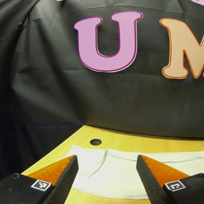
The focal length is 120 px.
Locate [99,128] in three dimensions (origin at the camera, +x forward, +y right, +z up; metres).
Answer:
(0.607, -0.017, -0.161)

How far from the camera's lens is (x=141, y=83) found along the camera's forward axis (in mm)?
430

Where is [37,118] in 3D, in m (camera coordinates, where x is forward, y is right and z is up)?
(0.624, -0.387, -0.107)

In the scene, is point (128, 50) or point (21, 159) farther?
point (21, 159)

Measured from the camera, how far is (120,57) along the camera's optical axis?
0.420m

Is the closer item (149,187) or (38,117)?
(149,187)

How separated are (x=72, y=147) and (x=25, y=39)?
0.734 meters

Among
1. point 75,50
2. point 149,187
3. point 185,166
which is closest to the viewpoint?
point 149,187

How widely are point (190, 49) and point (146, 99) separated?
0.956 ft

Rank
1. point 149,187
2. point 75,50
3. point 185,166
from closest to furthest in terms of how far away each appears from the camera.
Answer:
point 149,187
point 185,166
point 75,50

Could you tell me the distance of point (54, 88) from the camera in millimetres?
573

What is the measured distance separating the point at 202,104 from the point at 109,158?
0.444 meters

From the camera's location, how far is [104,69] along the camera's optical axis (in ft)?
1.521

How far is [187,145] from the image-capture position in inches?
15.48

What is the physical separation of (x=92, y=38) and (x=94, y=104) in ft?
1.124

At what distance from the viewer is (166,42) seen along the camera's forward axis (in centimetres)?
33.1

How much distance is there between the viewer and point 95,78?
1.630 feet

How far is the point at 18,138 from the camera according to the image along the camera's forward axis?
60.7cm

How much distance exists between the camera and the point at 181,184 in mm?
54

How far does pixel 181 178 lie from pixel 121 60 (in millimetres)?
442

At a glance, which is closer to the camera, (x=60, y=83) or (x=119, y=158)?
(x=119, y=158)

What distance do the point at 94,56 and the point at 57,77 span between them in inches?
8.96

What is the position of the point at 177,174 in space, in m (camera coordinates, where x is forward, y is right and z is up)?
(0.077, 0.073, -0.081)
